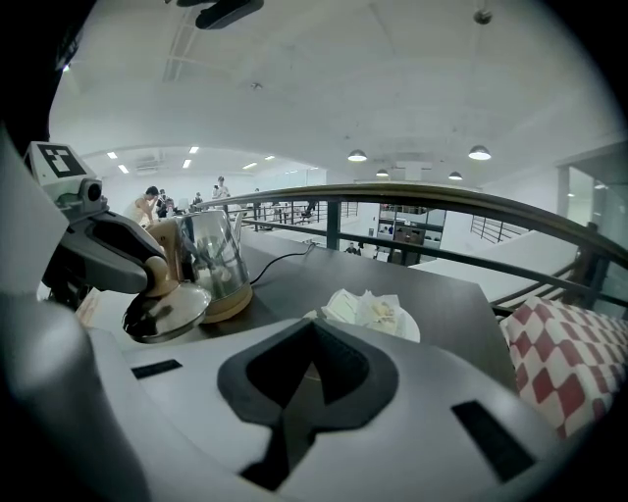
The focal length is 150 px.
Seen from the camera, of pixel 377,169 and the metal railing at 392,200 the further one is pixel 377,169.
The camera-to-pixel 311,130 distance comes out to 11.3 ft.
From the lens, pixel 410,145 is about 13.0 ft away.
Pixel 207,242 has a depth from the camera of 0.7 ft.
